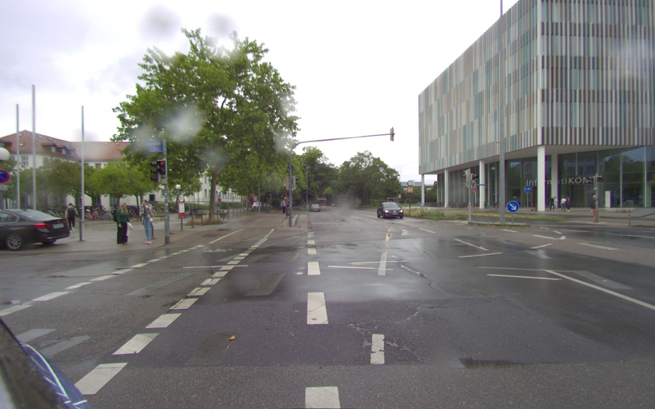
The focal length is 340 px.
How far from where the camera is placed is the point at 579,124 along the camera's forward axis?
4268 centimetres

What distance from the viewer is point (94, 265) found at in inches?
319

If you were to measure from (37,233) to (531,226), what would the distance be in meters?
20.5

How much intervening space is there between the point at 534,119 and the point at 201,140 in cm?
4215

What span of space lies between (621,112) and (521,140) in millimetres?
11629

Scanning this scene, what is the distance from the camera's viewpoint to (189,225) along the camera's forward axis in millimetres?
21019

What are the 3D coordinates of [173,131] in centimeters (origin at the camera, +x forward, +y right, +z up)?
(1705, -748, 349)

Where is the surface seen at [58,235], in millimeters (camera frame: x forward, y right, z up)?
(12813, -9933, -1158)

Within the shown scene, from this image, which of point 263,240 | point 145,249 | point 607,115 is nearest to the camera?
point 145,249

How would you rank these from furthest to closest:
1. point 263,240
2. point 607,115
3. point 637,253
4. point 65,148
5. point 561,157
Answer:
point 65,148
point 561,157
point 607,115
point 263,240
point 637,253

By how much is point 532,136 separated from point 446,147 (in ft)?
85.4

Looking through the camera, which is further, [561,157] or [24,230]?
[561,157]

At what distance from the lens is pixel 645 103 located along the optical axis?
141 feet

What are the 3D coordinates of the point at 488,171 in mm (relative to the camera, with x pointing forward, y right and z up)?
(62302, 30357, 5599)

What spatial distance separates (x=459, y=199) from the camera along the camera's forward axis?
244 ft

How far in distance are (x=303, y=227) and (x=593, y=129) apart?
42.6m

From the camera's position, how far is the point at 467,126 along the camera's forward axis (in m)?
60.3

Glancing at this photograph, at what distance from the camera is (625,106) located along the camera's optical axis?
141 ft

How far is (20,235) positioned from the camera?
39.2 ft

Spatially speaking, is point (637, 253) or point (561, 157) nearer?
point (637, 253)

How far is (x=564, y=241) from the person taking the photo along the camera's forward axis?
33.7ft

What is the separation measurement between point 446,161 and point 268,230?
2319 inches

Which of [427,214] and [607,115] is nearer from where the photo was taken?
[427,214]
